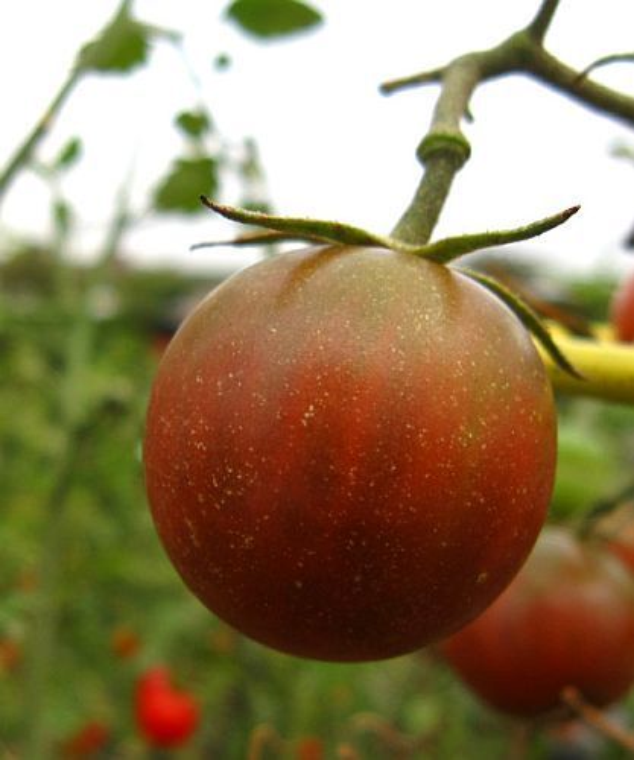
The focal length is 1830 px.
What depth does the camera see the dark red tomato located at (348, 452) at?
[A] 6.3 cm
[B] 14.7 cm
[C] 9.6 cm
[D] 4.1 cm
[B]
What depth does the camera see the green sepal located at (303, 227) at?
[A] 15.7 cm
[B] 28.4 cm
[A]
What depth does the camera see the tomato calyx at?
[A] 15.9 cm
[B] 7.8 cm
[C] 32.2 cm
[A]
